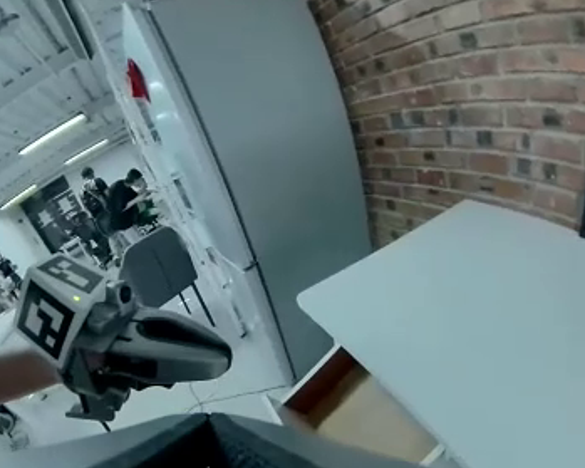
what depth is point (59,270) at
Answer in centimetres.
I'd say 15.5 centimetres.

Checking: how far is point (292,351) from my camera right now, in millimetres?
Maybe 989 millimetres.

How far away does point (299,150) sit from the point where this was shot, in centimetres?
The depth is 82.6 centimetres.

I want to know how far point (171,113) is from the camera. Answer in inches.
It's roughly 26.5 inches from the lens.

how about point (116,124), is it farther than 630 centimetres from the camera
no

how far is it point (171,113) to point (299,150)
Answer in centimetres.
Straight line: 39.5 centimetres.

